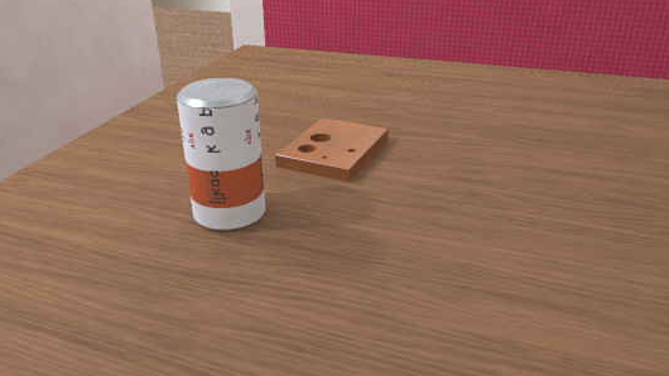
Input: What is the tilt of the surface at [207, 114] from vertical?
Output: 1°
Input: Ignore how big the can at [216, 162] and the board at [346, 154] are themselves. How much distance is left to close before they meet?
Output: 7 cm
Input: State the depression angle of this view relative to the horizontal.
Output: 29°
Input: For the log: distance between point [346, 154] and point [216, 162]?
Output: 18 cm
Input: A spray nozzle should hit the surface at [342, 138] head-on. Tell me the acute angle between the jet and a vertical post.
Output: 0°
